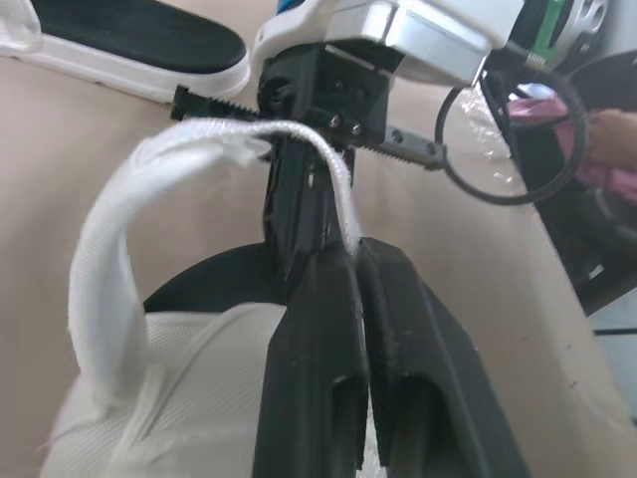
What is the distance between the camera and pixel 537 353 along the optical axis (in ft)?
0.658

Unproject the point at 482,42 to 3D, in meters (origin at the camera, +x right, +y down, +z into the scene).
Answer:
(0.045, -0.055, 0.109)

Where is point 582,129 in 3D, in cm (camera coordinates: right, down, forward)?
(12.1, -5.0, 17.9)

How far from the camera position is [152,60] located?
0.221 meters

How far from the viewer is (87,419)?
8.4 cm

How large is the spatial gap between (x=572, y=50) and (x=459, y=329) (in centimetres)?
22.5

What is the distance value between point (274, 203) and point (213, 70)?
0.430 feet

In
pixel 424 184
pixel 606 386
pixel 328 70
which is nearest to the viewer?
pixel 328 70

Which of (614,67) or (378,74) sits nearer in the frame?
(378,74)

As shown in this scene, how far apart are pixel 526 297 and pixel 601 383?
2.16 inches

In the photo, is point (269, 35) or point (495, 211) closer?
point (269, 35)

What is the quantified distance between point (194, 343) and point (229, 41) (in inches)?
9.02

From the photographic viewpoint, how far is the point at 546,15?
0.669 feet

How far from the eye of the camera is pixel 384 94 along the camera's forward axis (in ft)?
0.514

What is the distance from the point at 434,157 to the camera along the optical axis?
0.175 meters

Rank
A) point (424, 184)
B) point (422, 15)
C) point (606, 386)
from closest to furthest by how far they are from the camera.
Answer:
1. point (422, 15)
2. point (606, 386)
3. point (424, 184)

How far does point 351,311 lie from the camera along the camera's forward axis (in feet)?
0.211

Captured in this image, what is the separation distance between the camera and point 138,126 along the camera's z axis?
225mm

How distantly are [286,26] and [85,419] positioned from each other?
14.4 cm

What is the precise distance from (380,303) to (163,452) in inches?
2.18

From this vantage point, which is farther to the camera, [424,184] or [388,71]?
[424,184]

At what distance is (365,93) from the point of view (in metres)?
0.153

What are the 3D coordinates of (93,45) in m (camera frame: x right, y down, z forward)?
(-0.127, -0.107, 0.216)
